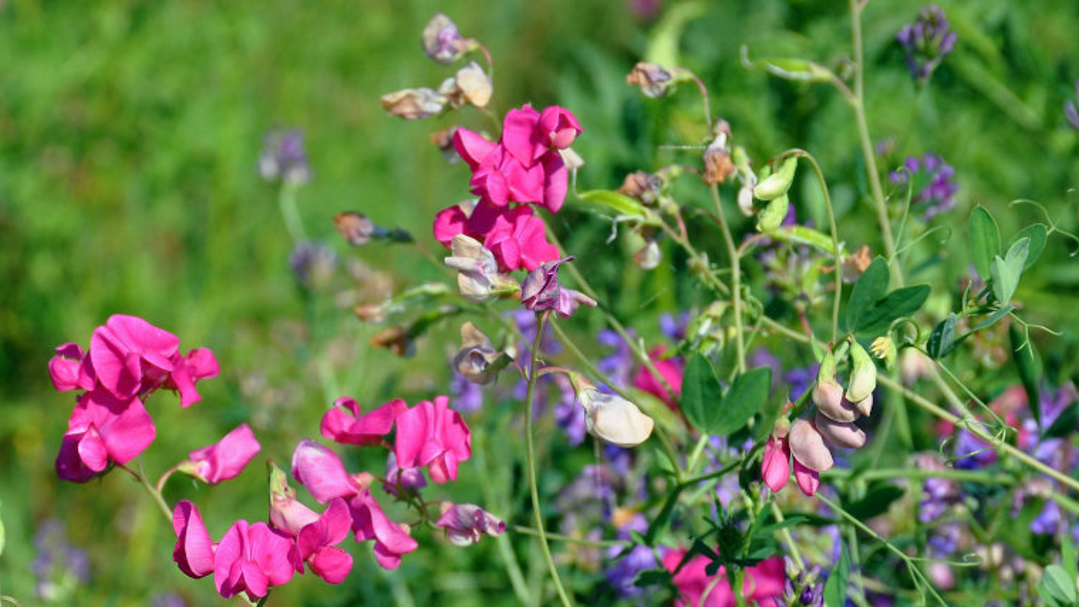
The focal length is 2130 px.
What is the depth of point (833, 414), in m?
0.494
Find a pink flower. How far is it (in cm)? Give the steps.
Position in the image: (718, 594)
Endpoints: (680, 594), (784, 586)
Apparent span = √((784 − 680)² + (594 − 586)²) = 104 px
Actual span ≈ 3.2 cm
Distance = focal length × actual span ÷ apparent span = 2130 × 3.2 ÷ 104 = 65.5 cm
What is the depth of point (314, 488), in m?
0.535
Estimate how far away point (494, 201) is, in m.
0.546
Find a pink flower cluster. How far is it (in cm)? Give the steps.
Position in the image: (340, 498)
Endpoints: (192, 576), (465, 425)
Apparent span = √((465 − 192)² + (576 − 425)²) = 312 px
Actual span ≈ 7.9 cm
Distance = focal length × actual span ÷ apparent span = 2130 × 7.9 ÷ 312 = 53.9 cm
